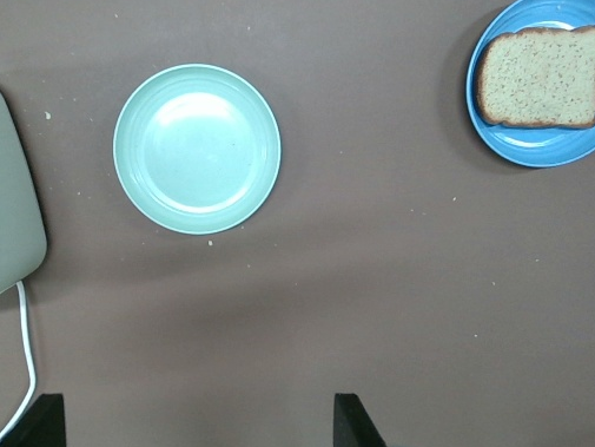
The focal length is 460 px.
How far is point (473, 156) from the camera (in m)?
0.563
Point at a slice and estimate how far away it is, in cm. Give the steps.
Location: (539, 72)
Edge pixels: (539, 27), (539, 126)
Size in pixels = 126 - 27 = 99 px
Real size ~ 11.0 cm
Depth = focal length * real size / size in pixels = 460 * 11.0 / 99 = 51.1 cm
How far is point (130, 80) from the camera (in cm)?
54.7
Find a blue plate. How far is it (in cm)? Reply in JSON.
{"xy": [560, 6], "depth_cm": 51.7}
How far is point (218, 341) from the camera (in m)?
0.618
